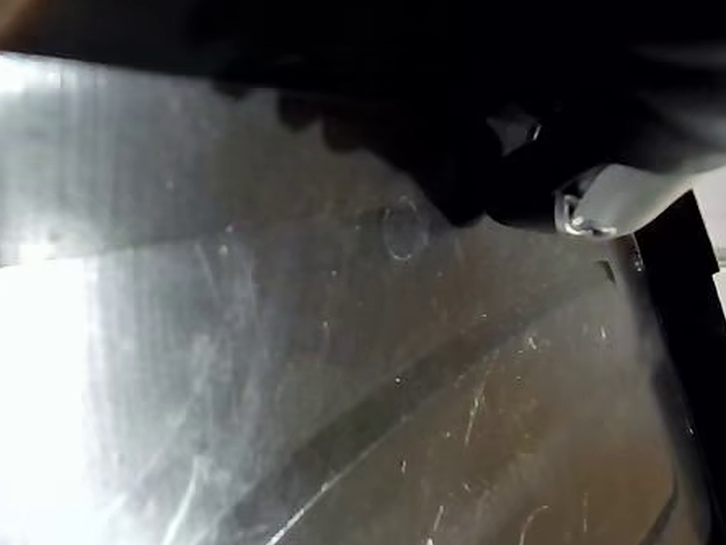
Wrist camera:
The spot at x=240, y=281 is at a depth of 7.6 cm.
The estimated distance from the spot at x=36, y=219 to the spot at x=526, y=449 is 10.5 cm.
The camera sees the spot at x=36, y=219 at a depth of 6.3 cm.
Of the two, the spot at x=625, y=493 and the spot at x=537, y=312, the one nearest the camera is the spot at x=537, y=312.
